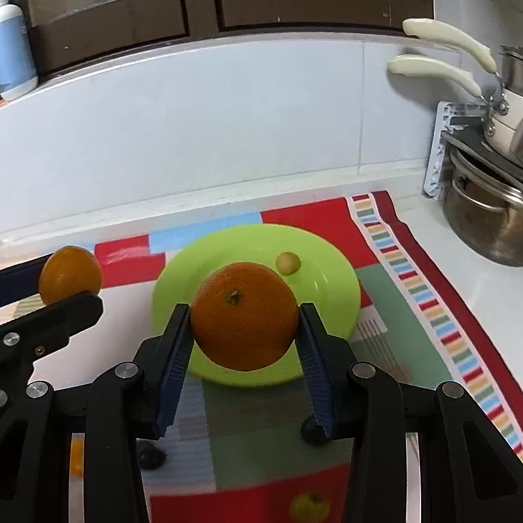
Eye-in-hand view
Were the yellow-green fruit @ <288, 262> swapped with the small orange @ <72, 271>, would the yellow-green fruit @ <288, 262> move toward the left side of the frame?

Yes

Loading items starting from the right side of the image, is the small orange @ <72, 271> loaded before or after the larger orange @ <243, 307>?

After

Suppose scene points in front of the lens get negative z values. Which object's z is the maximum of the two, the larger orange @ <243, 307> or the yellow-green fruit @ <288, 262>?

The larger orange

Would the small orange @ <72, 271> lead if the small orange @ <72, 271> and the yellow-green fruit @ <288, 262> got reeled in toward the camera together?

Yes

